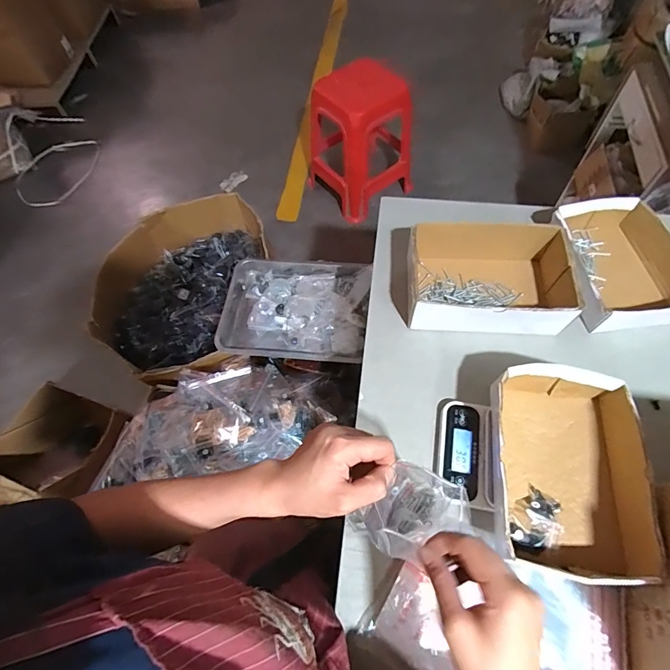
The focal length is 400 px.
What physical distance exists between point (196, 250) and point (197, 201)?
0.180 meters

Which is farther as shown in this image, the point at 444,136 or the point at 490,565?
the point at 444,136

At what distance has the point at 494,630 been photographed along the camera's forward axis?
284 mm

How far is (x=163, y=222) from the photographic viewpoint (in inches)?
52.05

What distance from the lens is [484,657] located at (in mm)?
282

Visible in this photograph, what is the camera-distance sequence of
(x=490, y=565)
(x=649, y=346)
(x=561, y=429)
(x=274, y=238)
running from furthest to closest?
(x=274, y=238) > (x=649, y=346) > (x=561, y=429) > (x=490, y=565)

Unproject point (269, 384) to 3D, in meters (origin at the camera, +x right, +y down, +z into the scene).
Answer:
(-0.147, 0.110, 0.882)

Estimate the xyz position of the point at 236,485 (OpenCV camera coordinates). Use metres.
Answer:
(-0.096, 0.148, 0.387)

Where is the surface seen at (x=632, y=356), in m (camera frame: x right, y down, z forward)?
(0.488, 0.035, 0.648)

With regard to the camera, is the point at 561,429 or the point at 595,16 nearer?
the point at 561,429

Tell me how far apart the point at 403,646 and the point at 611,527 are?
0.300 meters

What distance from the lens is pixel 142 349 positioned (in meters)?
1.231

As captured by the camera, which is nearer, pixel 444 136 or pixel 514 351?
pixel 514 351

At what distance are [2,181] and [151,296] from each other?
5.037 ft

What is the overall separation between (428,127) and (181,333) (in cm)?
165.0

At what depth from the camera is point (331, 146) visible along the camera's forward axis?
75.60 inches

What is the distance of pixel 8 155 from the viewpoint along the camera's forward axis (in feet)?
6.851

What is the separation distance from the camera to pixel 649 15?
157.4 centimetres

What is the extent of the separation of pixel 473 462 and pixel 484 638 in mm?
298

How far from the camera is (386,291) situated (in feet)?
2.356

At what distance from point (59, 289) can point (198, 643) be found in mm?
2124

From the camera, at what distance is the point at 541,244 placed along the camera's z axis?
2.300 ft

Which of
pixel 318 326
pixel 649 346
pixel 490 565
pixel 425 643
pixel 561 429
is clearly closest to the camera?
pixel 490 565
